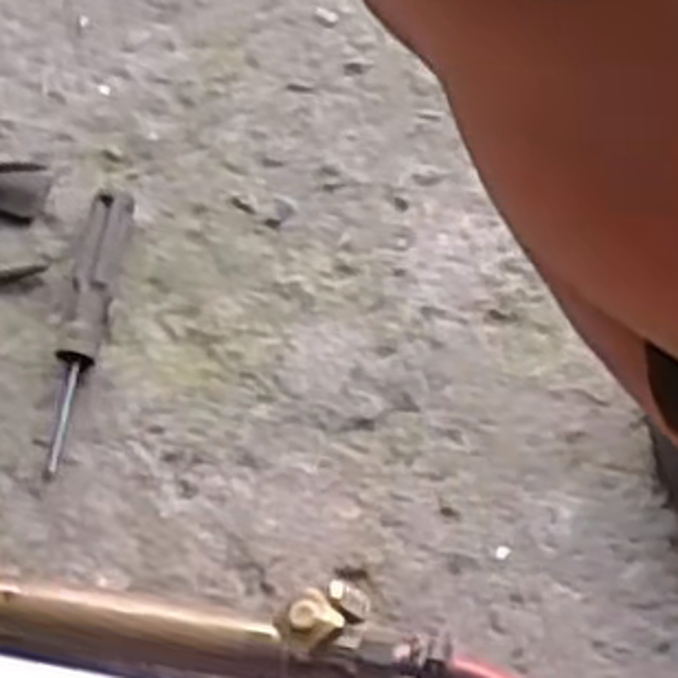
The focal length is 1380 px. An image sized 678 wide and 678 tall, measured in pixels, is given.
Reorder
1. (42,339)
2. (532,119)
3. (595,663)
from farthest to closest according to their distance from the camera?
(42,339) > (595,663) > (532,119)

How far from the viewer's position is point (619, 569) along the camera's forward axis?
0.62m

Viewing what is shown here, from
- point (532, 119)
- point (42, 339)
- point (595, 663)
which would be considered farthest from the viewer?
point (42, 339)

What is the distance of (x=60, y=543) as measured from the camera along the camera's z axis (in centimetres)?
65.0

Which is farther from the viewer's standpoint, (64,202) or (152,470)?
(64,202)

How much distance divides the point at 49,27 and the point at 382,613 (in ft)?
1.25

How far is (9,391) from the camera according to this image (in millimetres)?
685

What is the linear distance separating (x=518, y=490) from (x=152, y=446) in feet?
0.57

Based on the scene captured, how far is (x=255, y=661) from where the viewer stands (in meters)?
0.58

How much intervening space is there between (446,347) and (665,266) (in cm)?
36.6

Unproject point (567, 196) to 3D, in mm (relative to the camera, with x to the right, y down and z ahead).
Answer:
(50, -31, 298)

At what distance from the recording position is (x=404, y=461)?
0.65 meters

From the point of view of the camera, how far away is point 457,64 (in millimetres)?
293

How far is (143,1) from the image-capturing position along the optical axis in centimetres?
77.2

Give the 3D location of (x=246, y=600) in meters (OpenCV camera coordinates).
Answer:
(-0.041, 0.117, 0.631)

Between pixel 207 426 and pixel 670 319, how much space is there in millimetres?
379

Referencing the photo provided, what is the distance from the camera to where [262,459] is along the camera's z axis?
2.142 feet

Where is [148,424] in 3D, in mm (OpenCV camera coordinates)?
(-91, 40, 665)

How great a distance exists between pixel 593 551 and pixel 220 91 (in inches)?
12.39

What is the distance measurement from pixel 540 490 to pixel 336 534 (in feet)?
0.31

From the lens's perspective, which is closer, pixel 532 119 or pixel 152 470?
pixel 532 119

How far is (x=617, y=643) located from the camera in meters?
0.60

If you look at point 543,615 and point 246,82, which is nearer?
point 543,615
